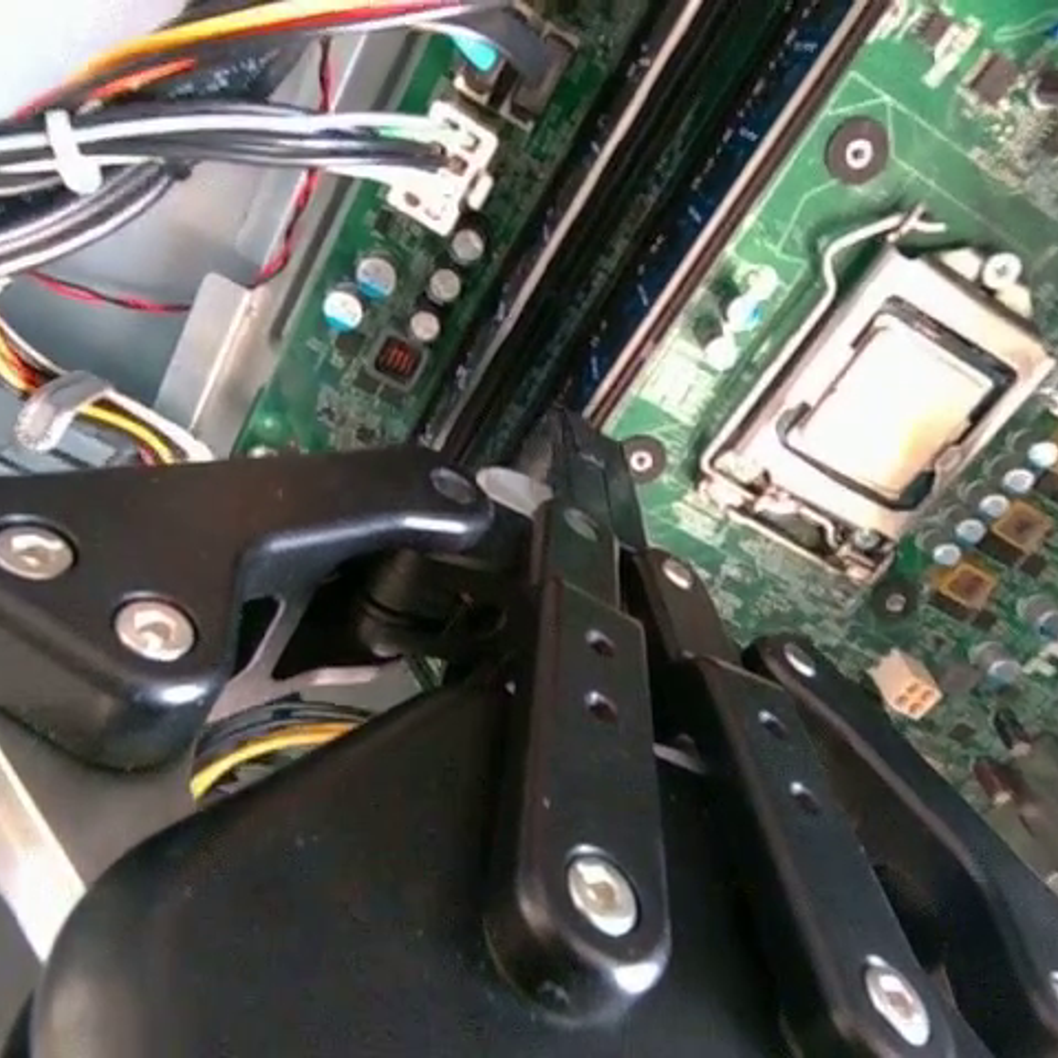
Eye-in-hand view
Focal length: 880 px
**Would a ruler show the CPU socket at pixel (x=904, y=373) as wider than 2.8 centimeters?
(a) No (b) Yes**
b

